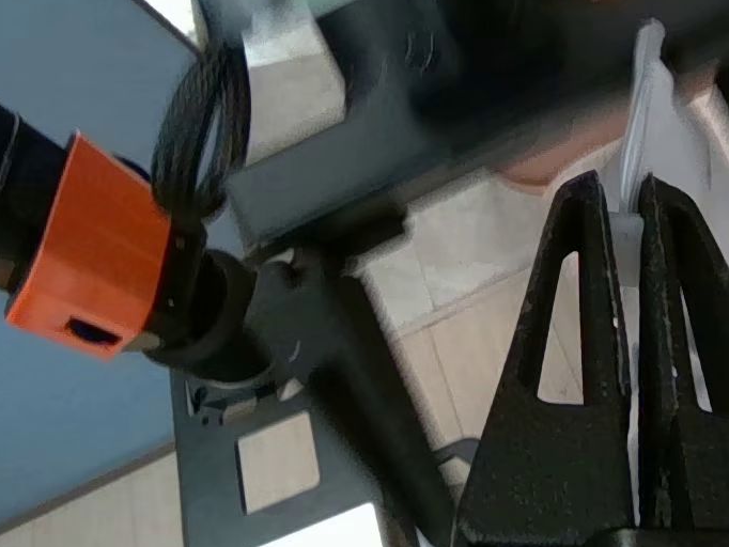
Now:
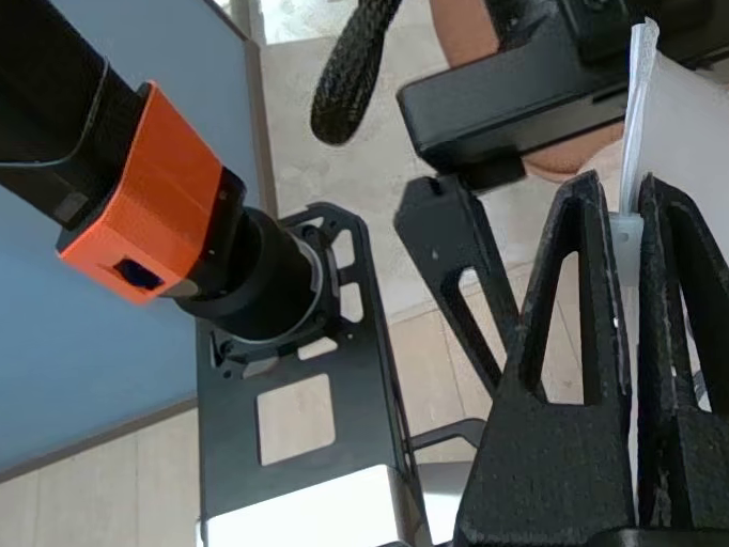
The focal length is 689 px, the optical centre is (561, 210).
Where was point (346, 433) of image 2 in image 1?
[330, 473]
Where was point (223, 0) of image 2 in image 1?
[188, 28]
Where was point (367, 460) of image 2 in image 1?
[352, 500]
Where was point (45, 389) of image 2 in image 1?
[30, 440]
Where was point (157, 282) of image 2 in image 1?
[115, 338]
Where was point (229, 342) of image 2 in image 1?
[203, 388]
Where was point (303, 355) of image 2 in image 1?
[281, 395]
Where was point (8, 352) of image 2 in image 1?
out of view
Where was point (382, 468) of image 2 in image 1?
[368, 507]
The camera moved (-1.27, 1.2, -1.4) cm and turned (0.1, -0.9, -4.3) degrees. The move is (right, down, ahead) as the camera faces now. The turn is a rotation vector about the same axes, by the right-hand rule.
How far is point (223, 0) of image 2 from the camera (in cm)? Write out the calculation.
Match in image 1: (188, 28)
Lens distortion: small
With the camera's turn undone = (188, 28) rotated by (-0.1, 0.9, 4.3) degrees = (217, 4)
Parallax in x = 217 - 223 = -6 px, too small to triangulate
Estimated depth ≈ 178.6 cm
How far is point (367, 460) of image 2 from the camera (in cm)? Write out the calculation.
Match in image 1: (352, 500)
Lens distortion: small
With the camera's turn undone = (352, 500) rotated by (-0.1, 0.9, 4.3) degrees = (343, 484)
Parallax in x = 343 - 367 = -24 px
Pixels from centre = 343 - 561 = -218 px
Depth = (focal length · move right - pixels from centre · move ahead) / parallax = (689 · (-1.27) - (-218) · (-1.4)) / (-24) = (-875.03 - 305.2) / (-24) = -1180.23 / (-24) = 49.2 cm
